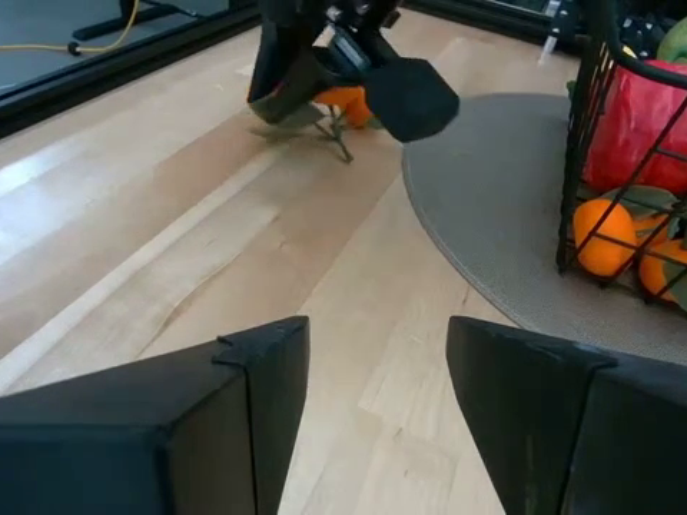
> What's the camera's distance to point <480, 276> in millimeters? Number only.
273
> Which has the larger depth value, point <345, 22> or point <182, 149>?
point <182, 149>
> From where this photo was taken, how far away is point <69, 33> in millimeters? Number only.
2320
